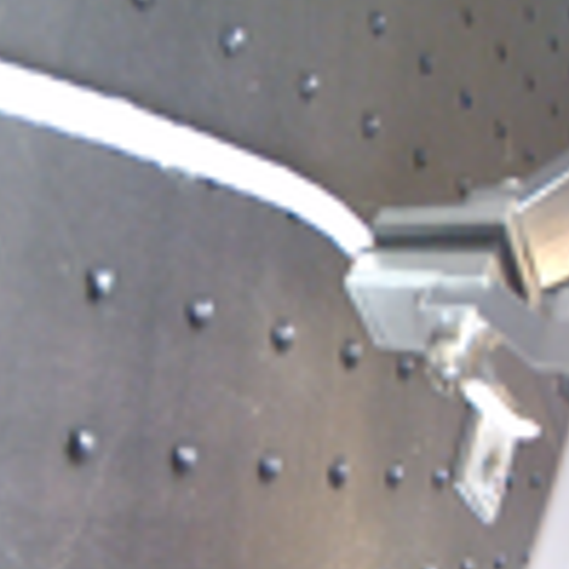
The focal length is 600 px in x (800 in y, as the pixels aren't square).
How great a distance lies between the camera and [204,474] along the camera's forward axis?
0.428 feet

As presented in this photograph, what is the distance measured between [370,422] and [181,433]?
61 mm

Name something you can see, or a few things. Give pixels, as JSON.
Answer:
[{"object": "cable", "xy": [146, 135]}]

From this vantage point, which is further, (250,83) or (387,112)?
(387,112)

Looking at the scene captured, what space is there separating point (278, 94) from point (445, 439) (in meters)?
0.101

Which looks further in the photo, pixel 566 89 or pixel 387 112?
pixel 566 89

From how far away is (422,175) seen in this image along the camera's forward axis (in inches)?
7.20

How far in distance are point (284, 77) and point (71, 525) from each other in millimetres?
93

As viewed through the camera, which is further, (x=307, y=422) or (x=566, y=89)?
(x=566, y=89)

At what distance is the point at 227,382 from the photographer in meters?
0.135

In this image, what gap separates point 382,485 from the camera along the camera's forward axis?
0.556 ft

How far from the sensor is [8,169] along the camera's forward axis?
103mm

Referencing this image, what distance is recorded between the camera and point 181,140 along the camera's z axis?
125mm

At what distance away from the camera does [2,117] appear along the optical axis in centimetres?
10.2

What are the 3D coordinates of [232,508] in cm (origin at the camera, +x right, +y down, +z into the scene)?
(-1.2, 3.9, 13.5)

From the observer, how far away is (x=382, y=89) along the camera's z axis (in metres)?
0.171

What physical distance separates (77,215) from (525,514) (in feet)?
0.655

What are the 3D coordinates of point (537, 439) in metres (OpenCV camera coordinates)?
(0.106, 0.049, 0.236)
